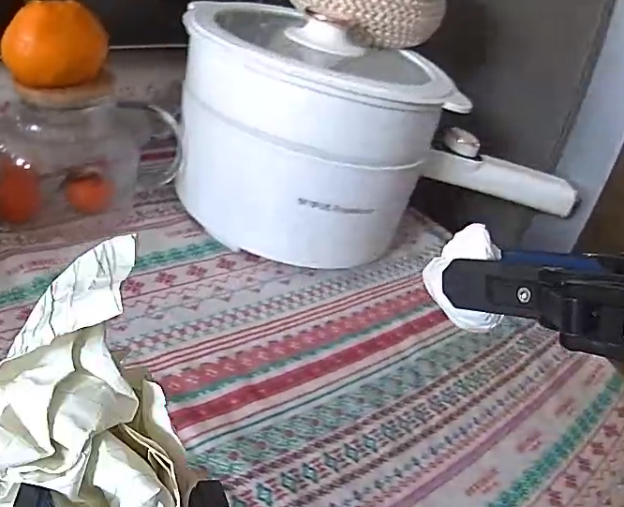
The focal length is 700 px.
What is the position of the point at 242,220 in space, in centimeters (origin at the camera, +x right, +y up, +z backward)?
(-5.6, 2.6, -47.1)

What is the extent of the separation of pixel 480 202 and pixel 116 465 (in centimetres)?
70.8

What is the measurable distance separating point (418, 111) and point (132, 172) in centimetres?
24.8

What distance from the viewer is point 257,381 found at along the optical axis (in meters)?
0.390

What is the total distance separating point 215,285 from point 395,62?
0.849 ft

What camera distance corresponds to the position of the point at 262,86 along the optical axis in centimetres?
40.9

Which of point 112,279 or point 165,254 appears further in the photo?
point 165,254

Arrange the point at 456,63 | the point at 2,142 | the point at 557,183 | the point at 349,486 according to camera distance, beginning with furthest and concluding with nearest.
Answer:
1. the point at 456,63
2. the point at 557,183
3. the point at 2,142
4. the point at 349,486

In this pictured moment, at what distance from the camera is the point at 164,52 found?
1.881 ft

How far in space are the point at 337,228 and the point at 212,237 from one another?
115 mm

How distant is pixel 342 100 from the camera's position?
40.5 centimetres

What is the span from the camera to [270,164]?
1.441 ft

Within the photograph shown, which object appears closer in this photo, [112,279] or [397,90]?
[112,279]

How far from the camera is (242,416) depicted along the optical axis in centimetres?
36.2

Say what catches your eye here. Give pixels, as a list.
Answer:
- tissue ball (465,255)

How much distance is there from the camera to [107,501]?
3.77 inches

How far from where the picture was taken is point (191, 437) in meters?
0.335

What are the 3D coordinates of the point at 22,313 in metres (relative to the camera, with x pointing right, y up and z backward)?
(-0.203, -0.040, -0.374)
